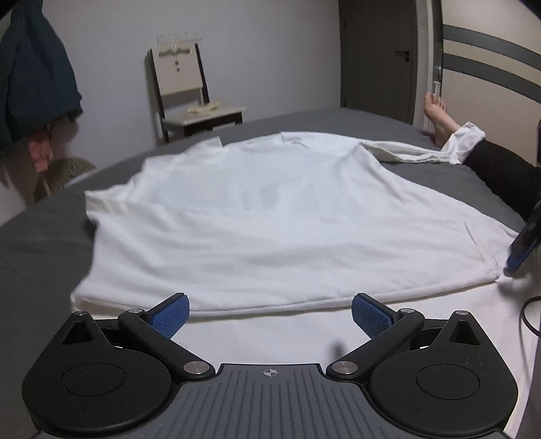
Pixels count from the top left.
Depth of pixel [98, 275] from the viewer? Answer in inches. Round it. 8 in.
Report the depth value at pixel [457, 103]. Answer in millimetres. 1396 mm.
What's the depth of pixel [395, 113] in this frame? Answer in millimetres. 2272 mm.
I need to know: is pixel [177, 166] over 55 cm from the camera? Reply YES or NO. NO.
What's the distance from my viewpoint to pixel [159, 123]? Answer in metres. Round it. 1.47 m.
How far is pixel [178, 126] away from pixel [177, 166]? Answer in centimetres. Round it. 103 cm.
